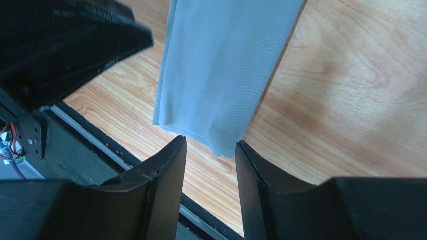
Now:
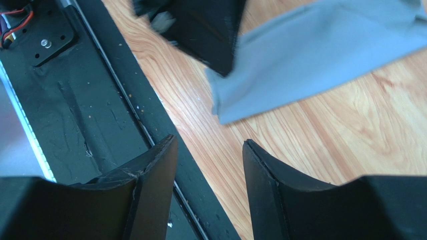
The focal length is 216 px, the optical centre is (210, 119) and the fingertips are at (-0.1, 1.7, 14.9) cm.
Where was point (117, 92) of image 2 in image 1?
[91, 151]
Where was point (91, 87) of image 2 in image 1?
[77, 156]
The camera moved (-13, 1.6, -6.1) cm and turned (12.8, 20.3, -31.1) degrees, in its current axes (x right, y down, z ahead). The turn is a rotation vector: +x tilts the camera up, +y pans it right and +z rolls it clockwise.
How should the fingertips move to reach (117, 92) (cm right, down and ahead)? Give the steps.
Match in image 1: (91, 151)
Lens distortion: small
Corrected for the turn = (91, 151) rotated by (-12.8, -20.3, 31.1) degrees = (-57, 101)
Parallax in x = -57 - 117 = -174 px
Pixels from centre = -57 - 210 = -267 px
Depth = (focal length · move right - pixels from centre · move ahead) / parallax = (216 · (-13) - (-267) · (-6.1)) / (-174) = (-2808 - 1628.7) / (-174) = -4436.7 / (-174) = 25.5 cm
Right of the camera = (x - centre x) · depth / focal length = (117 - 210) · 25.5 / 216 = -11.0 cm
Down from the camera = (y - centre y) · depth / focal length = (92 - 119) · 25.5 / 216 = -3.2 cm
Offset = (right, down, depth) - fingertips = (-11.0, -3.2, 25.5) - (-0.1, 1.7, 14.9) = (-10.9, -4.9, 10.6) cm
Would closing now pinch that exact spot? no
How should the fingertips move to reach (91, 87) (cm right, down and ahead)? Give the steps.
Match in image 1: (77, 156)
Lens distortion: small
Corrected for the turn = (77, 156) rotated by (-12.8, -20.3, 31.1) degrees = (-86, 96)
Parallax in x = -86 - 91 = -177 px
Pixels from centre = -86 - 210 = -296 px
Depth = (focal length · move right - pixels from centre · move ahead) / parallax = (216 · (-13) - (-296) · (-6.1)) / (-177) = (-2808 - 1805.6) / (-177) = -4613.6 / (-177) = 26.1 cm
Right of the camera ≈ -14.6 cm
Down from the camera ≈ -3.8 cm
Offset = (right, down, depth) - fingertips = (-14.6, -3.8, 26.1) - (-0.1, 1.7, 14.9) = (-14.5, -5.5, 11.2) cm
Would closing now pinch that exact spot? no
